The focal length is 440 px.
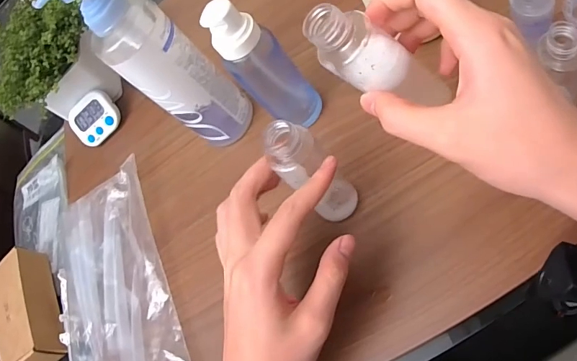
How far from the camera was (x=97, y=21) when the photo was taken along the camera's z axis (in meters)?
0.31

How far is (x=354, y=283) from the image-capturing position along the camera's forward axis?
1.157ft

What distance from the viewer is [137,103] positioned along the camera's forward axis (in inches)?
22.39

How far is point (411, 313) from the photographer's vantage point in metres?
0.32

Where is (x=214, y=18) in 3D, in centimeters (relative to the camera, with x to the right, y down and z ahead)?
(-5.7, -11.4, 30.3)

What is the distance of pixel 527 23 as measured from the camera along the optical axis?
283 millimetres

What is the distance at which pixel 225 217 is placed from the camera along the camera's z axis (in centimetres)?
31.7

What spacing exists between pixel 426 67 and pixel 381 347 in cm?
21.5

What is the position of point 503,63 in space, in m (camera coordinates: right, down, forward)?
(0.101, -0.055, 0.187)

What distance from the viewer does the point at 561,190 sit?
186mm

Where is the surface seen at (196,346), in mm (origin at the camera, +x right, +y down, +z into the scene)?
(-93, 159, 398)

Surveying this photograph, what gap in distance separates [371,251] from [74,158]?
0.47 metres

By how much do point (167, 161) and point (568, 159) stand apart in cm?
42.6

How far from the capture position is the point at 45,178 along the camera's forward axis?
0.65 m

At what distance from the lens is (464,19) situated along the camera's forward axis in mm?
195
